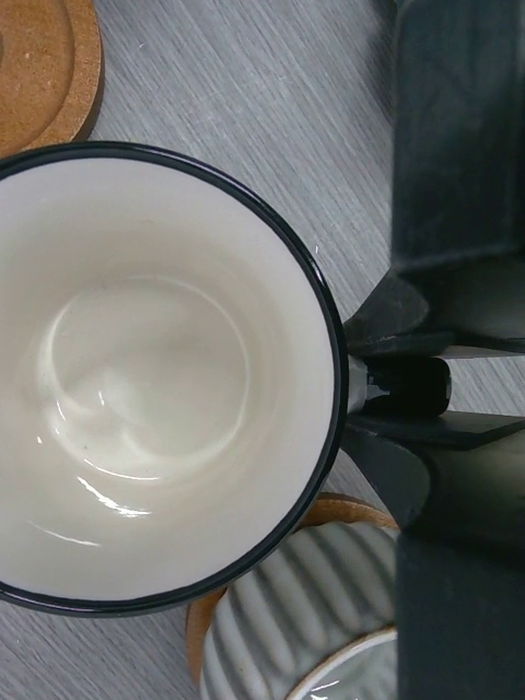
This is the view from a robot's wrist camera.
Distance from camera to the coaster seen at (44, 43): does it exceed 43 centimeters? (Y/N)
N
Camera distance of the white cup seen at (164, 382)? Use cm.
11.0 centimeters
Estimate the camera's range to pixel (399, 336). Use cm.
8.1 centimeters
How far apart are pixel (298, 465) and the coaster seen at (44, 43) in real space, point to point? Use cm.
18.0 centimeters
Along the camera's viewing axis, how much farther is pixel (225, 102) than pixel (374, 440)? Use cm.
10.6 centimeters
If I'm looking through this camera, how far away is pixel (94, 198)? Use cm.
9.2 centimeters
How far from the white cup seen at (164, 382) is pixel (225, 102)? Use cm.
13.9 centimeters
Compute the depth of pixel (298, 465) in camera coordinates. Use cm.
9.2 centimeters
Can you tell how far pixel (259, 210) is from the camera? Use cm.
9.1 centimeters
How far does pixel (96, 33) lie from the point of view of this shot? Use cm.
17.7 centimeters
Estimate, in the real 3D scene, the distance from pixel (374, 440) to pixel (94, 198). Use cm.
7.1 centimeters
